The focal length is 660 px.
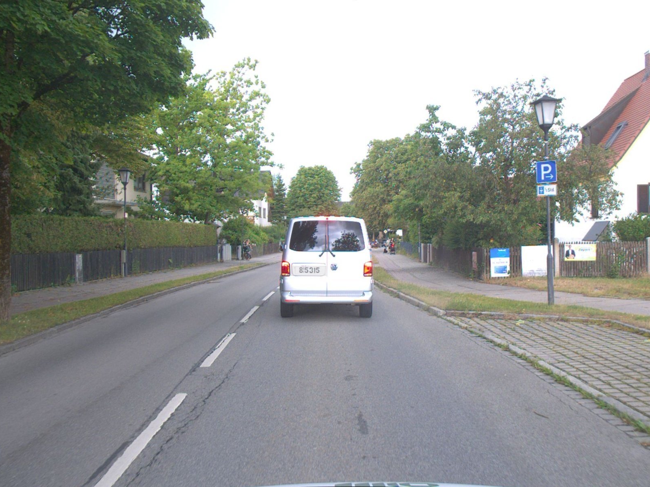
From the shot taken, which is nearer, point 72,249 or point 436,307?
point 436,307

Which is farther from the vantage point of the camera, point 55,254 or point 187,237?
point 187,237

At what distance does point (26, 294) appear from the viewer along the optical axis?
1942 centimetres

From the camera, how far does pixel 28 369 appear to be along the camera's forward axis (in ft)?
29.0

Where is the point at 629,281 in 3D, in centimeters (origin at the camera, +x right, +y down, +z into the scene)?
(843, 102, 1784)

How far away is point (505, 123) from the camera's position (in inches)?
793

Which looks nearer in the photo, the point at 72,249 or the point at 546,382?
the point at 546,382

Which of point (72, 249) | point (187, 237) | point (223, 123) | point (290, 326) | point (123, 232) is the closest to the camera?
point (290, 326)

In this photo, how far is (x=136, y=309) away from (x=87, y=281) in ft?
26.2

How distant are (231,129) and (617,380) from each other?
37.9m

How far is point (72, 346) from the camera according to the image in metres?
10.6

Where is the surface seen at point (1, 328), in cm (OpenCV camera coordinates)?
(-575, 144, 1191)

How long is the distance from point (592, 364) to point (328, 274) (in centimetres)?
547

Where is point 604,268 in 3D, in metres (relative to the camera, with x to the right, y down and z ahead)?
(8.90, 0.76, 20.53)

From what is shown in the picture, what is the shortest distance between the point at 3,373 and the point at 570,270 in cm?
1698

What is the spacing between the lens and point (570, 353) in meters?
8.70

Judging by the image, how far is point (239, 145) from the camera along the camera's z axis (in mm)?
39126

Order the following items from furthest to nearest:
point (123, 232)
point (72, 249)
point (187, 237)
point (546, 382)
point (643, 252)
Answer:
point (187, 237), point (123, 232), point (72, 249), point (643, 252), point (546, 382)

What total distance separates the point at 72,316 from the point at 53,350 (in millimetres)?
3876

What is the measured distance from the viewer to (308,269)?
1230 centimetres

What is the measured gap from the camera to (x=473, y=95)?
813 inches

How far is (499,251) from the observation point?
20.7 m

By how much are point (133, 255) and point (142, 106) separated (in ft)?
46.6
